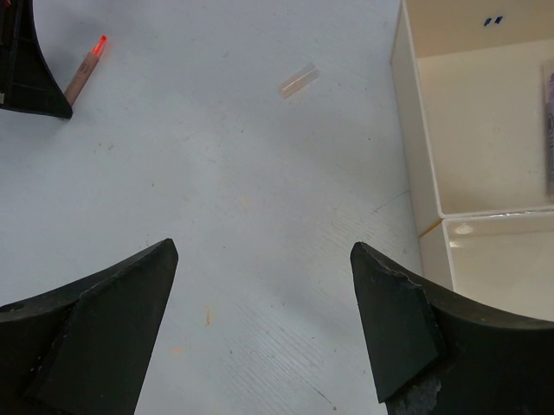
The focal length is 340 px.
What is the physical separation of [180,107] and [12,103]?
14.3cm

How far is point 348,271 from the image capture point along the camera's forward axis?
273mm

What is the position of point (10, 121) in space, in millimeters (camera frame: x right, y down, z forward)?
(-301, -103, 378)

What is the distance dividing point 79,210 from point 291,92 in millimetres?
239

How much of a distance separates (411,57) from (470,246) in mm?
146

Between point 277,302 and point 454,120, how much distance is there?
0.695ft

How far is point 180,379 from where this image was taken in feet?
0.914

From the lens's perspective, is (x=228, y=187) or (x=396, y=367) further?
(x=228, y=187)

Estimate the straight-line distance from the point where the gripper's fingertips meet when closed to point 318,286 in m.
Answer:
0.139

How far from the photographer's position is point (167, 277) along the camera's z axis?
142 mm

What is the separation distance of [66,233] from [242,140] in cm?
19.7

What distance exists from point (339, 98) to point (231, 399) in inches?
10.78

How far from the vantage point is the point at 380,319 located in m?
0.111

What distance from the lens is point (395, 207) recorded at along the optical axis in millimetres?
278

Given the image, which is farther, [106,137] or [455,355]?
[106,137]

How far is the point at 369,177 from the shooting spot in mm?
288

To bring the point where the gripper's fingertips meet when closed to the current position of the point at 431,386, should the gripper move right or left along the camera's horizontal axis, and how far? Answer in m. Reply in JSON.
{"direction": "right", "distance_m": 0.041}

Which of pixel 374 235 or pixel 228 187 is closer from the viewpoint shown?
pixel 374 235

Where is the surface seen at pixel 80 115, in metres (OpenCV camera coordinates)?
(-0.212, -0.105, 0.362)

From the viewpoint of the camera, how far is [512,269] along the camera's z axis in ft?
0.816

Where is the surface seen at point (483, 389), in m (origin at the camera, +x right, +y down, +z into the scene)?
(0.037, 0.032, 0.061)

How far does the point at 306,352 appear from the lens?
0.265 metres

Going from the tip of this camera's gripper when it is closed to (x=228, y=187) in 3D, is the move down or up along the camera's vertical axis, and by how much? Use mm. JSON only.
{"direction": "up", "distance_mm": 40}

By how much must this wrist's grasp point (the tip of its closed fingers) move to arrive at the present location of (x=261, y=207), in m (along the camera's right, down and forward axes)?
(-0.007, -0.021, 0.150)

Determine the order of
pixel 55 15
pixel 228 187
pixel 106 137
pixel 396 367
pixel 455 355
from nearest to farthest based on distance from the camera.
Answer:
pixel 455 355 → pixel 396 367 → pixel 228 187 → pixel 106 137 → pixel 55 15

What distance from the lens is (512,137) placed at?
269 millimetres

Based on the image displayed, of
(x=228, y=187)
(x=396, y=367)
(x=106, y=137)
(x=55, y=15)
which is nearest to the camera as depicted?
(x=396, y=367)
